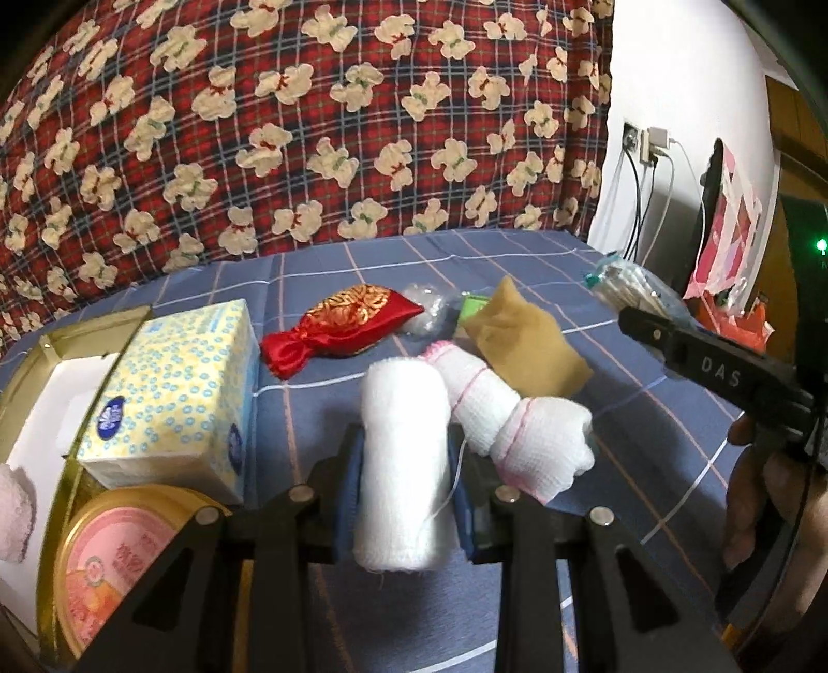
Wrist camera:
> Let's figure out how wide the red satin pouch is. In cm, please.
about 4.7 cm
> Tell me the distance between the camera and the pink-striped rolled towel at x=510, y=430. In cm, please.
about 13.2 cm
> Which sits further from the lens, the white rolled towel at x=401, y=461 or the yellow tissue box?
the yellow tissue box
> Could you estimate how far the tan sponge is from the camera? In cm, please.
about 14.5 cm
